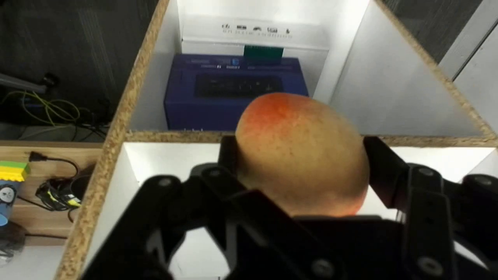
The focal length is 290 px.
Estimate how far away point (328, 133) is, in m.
0.14
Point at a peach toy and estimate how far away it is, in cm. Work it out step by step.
Location: (300, 136)
Edges: (239, 154), (365, 155)
Size in the image = √((365 - 239)² + (155 - 154)²) = 126 px
True size ≈ 6.4 cm
Distance = focal length · true size / size in the image = 290 · 6.4 / 126 = 14.7 cm
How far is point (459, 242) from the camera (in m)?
0.12
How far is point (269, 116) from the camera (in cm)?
14.8
